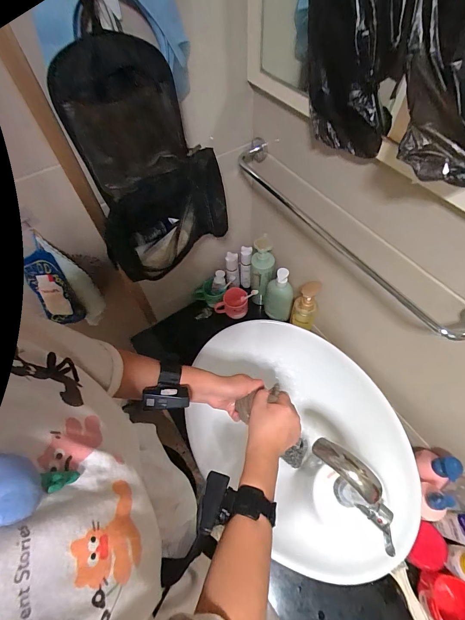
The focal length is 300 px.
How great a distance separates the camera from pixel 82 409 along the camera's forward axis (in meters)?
0.289

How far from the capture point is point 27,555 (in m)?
0.181

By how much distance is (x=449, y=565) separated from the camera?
22.77 inches

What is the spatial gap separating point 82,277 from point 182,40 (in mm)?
616

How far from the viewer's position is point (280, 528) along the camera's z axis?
1.942 feet

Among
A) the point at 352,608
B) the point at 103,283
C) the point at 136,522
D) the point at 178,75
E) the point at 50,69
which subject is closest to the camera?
the point at 136,522

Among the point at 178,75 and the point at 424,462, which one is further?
the point at 424,462

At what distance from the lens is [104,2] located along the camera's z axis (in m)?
0.412

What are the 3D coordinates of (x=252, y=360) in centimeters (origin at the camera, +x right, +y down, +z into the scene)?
(5.5, 14.0, 84.9)

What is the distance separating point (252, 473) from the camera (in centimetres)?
41.5

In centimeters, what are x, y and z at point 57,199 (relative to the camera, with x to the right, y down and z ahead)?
(-42.6, -26.8, 73.9)

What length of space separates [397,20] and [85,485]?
546mm

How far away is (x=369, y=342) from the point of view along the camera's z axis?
0.778 m

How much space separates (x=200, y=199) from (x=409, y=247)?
15.57 inches

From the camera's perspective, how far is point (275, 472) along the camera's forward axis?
0.423m

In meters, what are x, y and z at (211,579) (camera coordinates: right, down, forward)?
(-0.023, 0.286, 0.322)

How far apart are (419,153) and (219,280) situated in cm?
64.0

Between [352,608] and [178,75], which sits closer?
[178,75]

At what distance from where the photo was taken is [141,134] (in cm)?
51.3

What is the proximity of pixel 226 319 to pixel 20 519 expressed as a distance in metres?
0.794

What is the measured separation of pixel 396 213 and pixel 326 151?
156mm

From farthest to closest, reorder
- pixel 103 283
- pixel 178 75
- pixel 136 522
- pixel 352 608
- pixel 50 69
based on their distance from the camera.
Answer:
pixel 103 283, pixel 352 608, pixel 178 75, pixel 50 69, pixel 136 522

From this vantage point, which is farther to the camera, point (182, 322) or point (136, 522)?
point (182, 322)
